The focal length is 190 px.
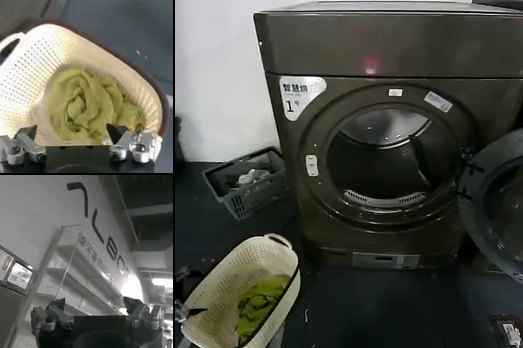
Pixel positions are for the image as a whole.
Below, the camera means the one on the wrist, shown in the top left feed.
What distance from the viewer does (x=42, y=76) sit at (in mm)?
590

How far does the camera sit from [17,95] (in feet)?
1.79

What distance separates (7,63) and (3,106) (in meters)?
0.12

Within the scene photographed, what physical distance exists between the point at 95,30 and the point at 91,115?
1.051 feet

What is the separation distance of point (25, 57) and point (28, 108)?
0.17 metres

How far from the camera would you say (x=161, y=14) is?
641mm

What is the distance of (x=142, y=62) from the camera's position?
0.61 metres

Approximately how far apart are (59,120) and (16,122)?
12.8cm

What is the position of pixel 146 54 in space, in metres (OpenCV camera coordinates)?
(0.186, -0.099, 0.614)

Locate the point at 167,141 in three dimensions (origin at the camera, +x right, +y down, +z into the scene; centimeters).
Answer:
(21.5, 14.9, 53.7)

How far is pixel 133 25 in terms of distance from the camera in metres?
0.65

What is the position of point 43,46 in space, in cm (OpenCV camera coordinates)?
(-12.3, -11.4, 53.1)

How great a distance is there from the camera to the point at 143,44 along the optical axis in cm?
62.5

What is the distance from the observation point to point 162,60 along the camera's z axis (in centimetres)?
59.9

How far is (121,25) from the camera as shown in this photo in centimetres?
66.4

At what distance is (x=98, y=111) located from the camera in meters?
0.54

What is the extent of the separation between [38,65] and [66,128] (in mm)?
205

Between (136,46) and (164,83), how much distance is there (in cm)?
14.5
